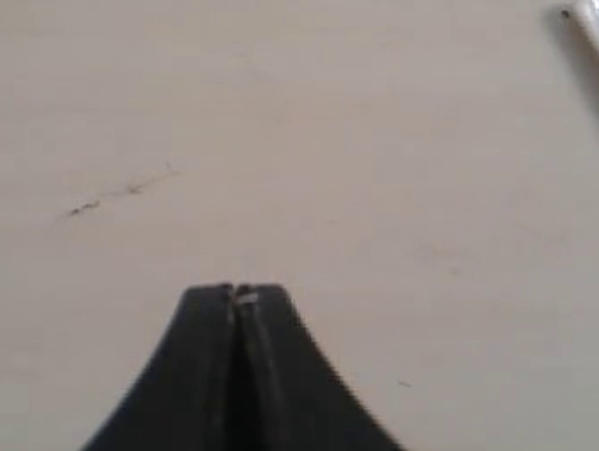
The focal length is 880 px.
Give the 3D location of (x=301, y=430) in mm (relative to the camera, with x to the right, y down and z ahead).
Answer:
(0, 18, 83)

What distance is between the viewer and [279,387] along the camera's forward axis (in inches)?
3.58

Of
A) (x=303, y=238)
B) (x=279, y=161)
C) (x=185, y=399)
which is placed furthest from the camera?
(x=279, y=161)

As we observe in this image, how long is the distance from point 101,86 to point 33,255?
0.407 feet

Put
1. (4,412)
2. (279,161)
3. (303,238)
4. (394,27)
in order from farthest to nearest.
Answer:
(394,27), (279,161), (303,238), (4,412)

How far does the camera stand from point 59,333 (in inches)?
12.90

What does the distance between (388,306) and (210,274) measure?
0.237ft

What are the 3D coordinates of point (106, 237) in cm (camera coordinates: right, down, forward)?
(-8.1, 0.5, 36.7)

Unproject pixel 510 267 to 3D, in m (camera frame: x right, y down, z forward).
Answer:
(0.089, 0.017, 0.389)

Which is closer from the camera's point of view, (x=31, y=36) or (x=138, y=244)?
(x=138, y=244)

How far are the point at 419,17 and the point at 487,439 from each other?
0.984ft

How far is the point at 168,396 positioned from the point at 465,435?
0.25 meters

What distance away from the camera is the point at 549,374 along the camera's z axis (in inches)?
13.74

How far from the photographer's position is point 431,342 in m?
0.35

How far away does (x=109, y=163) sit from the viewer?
40.2cm

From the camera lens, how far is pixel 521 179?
435mm

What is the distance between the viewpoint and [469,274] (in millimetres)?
381

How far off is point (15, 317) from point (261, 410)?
0.26m

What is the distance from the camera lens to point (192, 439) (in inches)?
3.21

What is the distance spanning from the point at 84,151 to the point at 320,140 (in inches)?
4.56

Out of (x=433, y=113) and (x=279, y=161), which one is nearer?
(x=279, y=161)

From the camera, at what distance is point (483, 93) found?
48.8 centimetres
